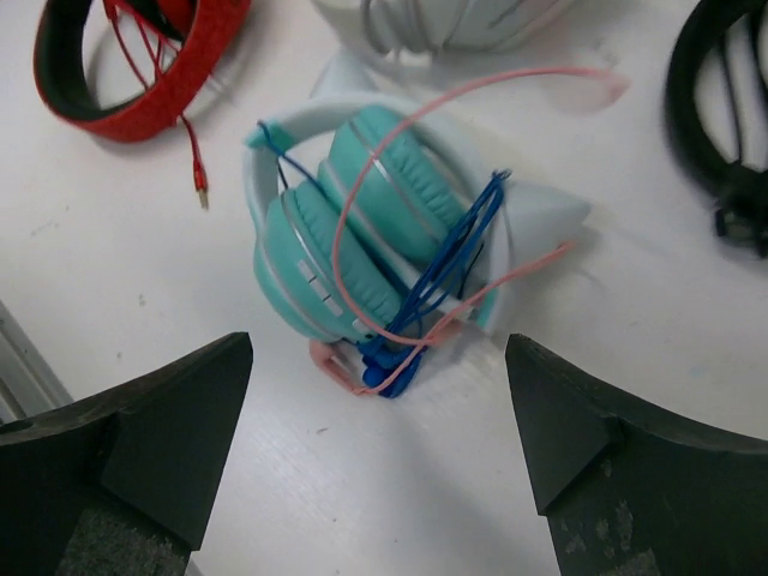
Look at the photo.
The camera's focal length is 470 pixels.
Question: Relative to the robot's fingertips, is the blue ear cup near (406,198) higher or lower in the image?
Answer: In the image, the blue ear cup near (406,198) appears higher than the robot's fingertips.

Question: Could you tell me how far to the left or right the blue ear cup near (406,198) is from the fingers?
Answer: My estimate is 0.4 in right.

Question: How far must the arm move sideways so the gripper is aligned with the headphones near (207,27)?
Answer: For the headphones near (207,27): 4.9 in left.

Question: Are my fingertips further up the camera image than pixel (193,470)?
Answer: Yes.

